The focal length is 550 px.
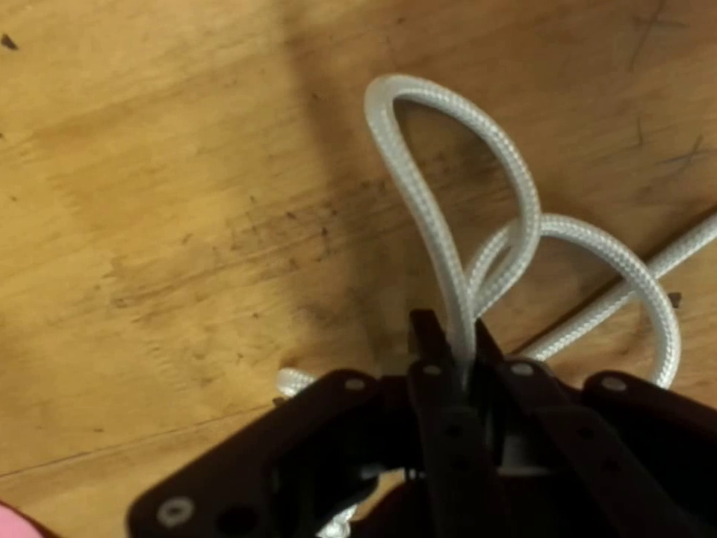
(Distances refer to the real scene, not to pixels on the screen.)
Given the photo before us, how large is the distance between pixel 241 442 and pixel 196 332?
10.1cm

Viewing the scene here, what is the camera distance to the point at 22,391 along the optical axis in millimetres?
210

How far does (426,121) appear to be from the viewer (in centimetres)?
15.6

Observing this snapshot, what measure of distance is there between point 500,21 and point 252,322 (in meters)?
0.12

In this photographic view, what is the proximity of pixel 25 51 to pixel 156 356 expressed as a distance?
106mm

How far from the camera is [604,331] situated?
184 mm

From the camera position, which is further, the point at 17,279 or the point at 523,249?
the point at 17,279

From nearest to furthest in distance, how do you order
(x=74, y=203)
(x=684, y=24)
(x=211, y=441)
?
(x=684, y=24) → (x=74, y=203) → (x=211, y=441)

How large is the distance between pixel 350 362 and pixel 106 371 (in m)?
0.09

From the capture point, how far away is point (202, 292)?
0.18 metres

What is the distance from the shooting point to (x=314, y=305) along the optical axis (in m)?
0.18

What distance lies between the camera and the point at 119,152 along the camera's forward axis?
16.4 centimetres

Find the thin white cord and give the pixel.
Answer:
(529, 202)

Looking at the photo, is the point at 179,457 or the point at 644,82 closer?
the point at 644,82

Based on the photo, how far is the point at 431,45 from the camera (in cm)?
14.7

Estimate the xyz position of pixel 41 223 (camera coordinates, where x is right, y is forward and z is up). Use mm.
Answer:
(-103, 177, 15)

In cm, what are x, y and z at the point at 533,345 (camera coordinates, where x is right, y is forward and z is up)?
(5.9, 18.7, -2.6)

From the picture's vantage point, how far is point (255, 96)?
0.509 ft
